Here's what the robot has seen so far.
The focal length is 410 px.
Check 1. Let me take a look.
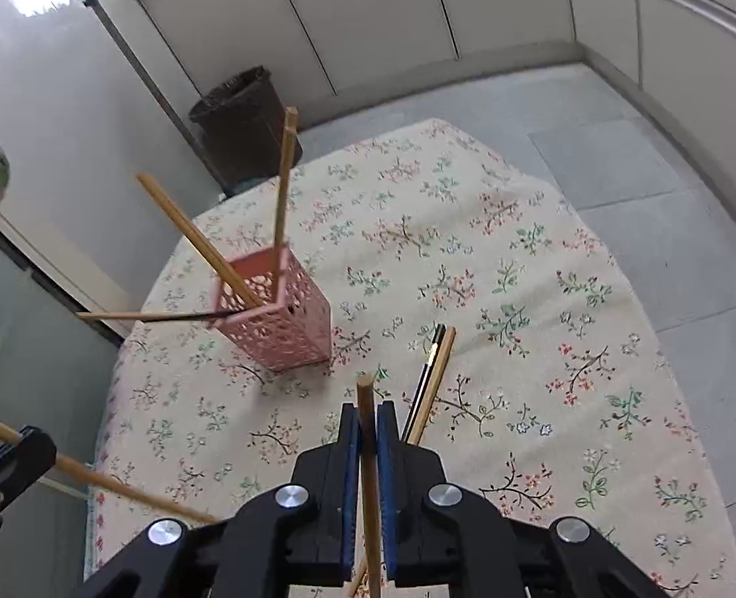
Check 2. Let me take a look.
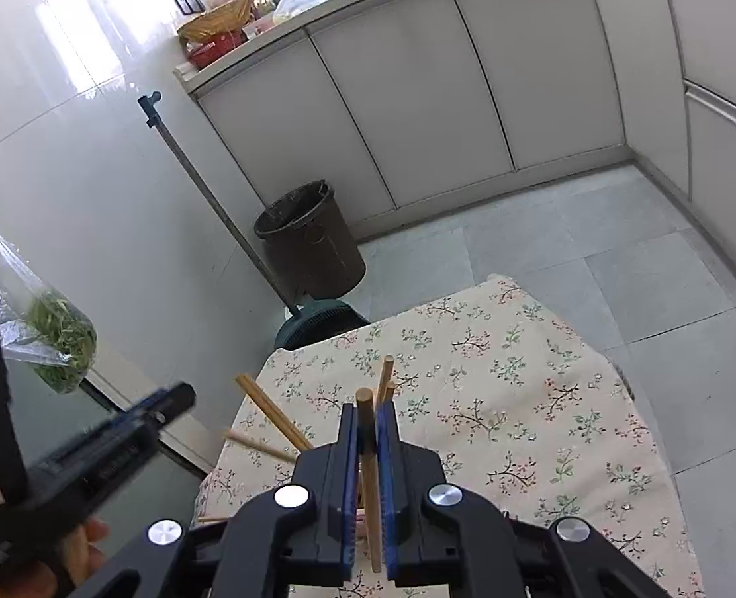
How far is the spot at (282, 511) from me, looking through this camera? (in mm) Approximately 74 millimetres.
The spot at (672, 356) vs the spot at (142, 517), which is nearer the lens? The spot at (142, 517).
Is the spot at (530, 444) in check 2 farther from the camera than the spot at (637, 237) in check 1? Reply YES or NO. NO.
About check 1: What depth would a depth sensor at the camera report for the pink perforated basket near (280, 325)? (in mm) Approximately 335 millimetres.
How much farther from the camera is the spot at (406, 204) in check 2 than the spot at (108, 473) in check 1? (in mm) 913 millimetres.
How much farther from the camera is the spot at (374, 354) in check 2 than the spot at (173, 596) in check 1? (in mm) 560 millimetres.
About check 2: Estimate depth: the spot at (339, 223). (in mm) Approximately 1167 millimetres.
